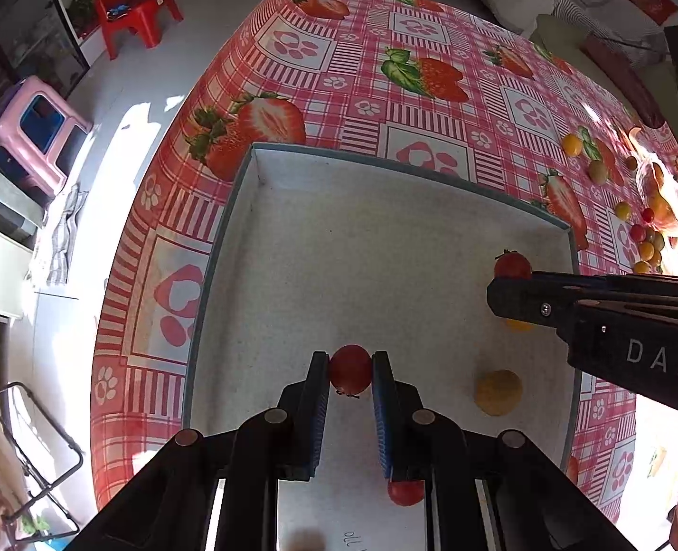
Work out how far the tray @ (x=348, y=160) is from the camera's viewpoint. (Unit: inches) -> Roughly 5.7 inches from the viewpoint.
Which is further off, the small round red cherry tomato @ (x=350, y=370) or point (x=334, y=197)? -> Point (x=334, y=197), it's more distant.
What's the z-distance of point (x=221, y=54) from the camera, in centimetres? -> Estimated at 13.6 centimetres.
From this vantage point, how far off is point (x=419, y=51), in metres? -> 0.233 metres or so.
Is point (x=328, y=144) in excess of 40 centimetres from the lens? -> no
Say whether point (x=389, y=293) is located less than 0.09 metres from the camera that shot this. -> no
